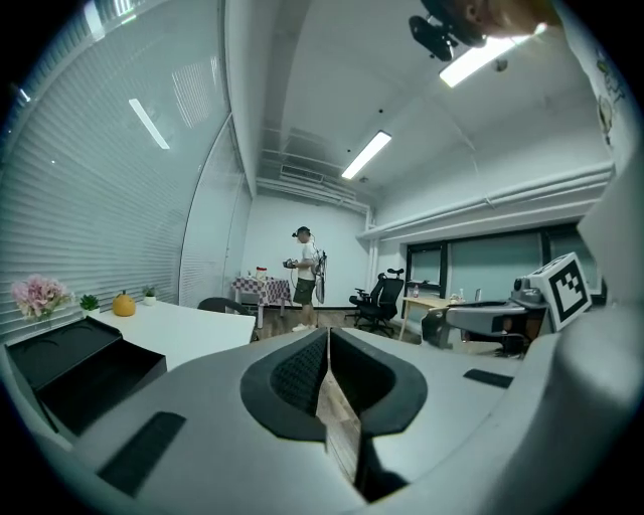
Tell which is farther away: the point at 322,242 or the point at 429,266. the point at 322,242
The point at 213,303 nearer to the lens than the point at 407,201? yes
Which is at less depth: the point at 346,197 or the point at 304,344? the point at 304,344
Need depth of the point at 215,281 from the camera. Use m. 1.63 metres
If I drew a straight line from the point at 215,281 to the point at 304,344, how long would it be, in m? 2.04 metres
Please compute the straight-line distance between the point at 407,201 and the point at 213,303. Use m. 4.04 metres
